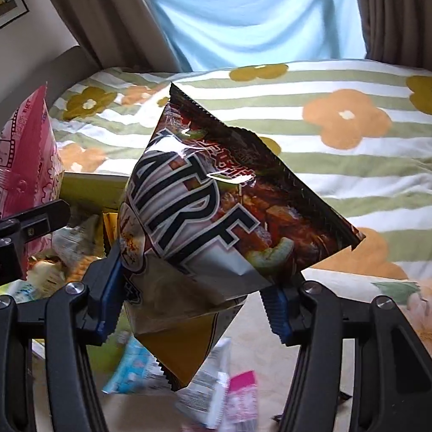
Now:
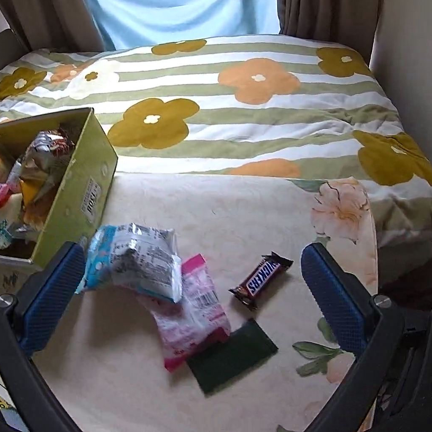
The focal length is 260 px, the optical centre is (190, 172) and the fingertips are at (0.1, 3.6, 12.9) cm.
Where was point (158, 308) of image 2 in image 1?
[189, 423]
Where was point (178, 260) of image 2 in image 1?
[225, 377]
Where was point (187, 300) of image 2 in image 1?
[223, 424]
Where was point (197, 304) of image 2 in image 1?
[233, 430]
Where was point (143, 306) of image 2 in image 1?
[176, 414]
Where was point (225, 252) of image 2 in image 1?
[281, 372]
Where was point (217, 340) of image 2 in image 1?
out of view
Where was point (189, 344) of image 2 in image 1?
out of view
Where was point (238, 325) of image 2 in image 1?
out of view
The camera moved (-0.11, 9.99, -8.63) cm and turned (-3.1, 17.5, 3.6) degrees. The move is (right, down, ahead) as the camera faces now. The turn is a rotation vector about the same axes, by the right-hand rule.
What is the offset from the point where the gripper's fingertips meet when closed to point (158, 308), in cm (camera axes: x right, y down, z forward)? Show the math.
In image 1: (189, 423)
Lens distortion: too large to triangulate
Depth ~ 27.2 cm
Right of the camera ~ -3.8 cm
Down from the camera ~ 15.9 cm
Offset = (right, down, depth) - fingertips = (-3.8, 15.9, 27.2) - (0.1, 3.6, 12.9) = (-3.9, 12.3, 14.3) cm
Is that point where the fingertips would close? no
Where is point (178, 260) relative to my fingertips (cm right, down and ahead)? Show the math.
In image 1: (225, 377)
Lens distortion: too large to triangulate
Depth ~ 30.8 cm
Right of the camera ~ -1.6 cm
Down from the camera ~ 10.8 cm
Offset = (right, down, depth) - fingertips = (-1.6, 10.8, 30.8) - (0.1, 3.6, 12.9) = (-1.7, 7.2, 17.9) cm
Is that point where the fingertips would close? no
